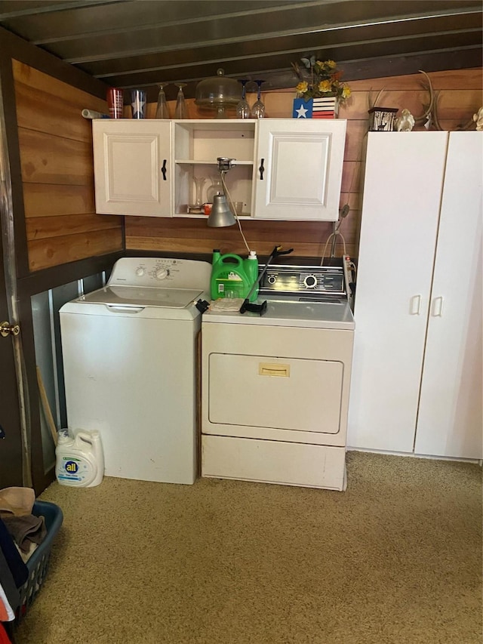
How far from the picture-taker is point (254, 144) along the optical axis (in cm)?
260

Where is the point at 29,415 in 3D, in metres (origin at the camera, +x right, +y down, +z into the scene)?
(-0.99, 0.43, 2.27)

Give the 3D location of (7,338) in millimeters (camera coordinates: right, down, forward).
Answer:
(-1005, 71, 2102)

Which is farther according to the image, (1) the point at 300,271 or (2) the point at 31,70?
(1) the point at 300,271

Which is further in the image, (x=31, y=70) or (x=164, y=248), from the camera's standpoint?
(x=164, y=248)

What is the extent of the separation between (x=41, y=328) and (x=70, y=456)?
657mm

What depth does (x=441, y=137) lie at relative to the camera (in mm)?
2406

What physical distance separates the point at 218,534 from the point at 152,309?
1.08 m

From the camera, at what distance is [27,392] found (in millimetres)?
2248

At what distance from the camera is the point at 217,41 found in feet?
7.44

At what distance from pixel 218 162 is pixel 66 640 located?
2206mm

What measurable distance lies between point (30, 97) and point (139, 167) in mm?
669

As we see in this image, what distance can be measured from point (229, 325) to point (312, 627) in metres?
1.28

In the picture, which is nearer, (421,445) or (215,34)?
(215,34)

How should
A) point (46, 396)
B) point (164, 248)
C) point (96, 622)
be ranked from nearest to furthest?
point (96, 622)
point (46, 396)
point (164, 248)

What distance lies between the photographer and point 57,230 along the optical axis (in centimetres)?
240

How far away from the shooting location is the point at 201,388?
2.46 m

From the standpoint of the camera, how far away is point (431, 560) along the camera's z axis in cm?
203

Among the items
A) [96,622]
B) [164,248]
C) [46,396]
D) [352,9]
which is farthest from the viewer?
[164,248]

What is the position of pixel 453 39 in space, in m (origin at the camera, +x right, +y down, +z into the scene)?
(1.06, -1.41, 2.44)

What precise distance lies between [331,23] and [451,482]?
7.63 ft

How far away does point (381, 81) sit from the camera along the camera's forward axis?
8.95ft

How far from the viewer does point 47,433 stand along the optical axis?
248cm
